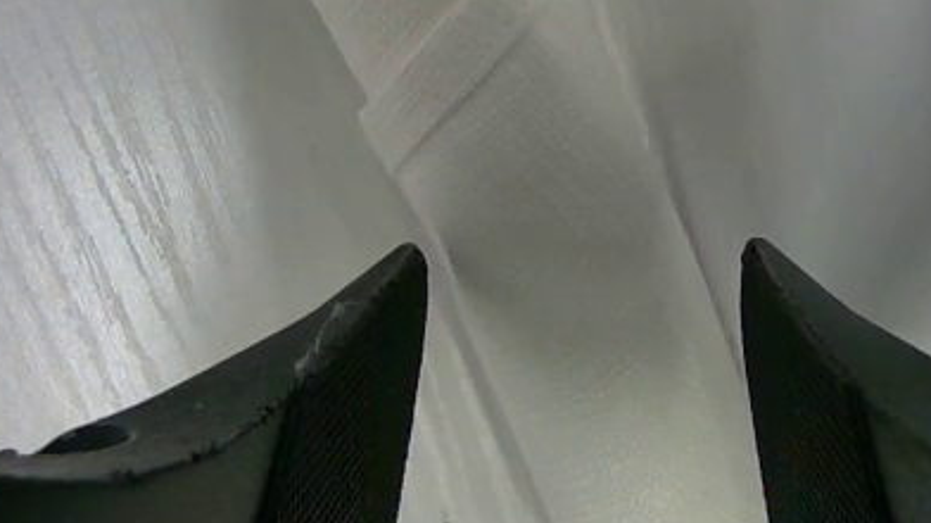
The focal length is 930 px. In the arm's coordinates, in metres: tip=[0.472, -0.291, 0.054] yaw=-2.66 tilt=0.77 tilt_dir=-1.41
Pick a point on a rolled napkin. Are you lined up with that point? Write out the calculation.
Rolled napkin: pixel (528, 205)
Going straight down, the gripper lands at: (543, 221)
Offset right in the image ≈ -0.003 m
Offset up in the image ≈ 0.004 m
Image right, in the arm's axes = (cos(yaw), sin(yaw)) = (cos(-2.66), sin(-2.66)) = (-0.886, -0.463)
Image up, in the arm's axes = (-sin(yaw), cos(yaw)) = (0.463, -0.886)
Move = offset right * image right + offset up * image up = -0.003 * (-0.886, -0.463) + 0.004 * (0.463, -0.886) = (0.005, -0.002) m
New position = tip + move = (0.472, -0.291) + (0.005, -0.002) = (0.477, -0.293) m
Distance to move = sqrt(0.005^2 + (-0.002)^2) = 0.005 m
Lined up (within 0.02 m)? 0.005 < 0.02, so yes
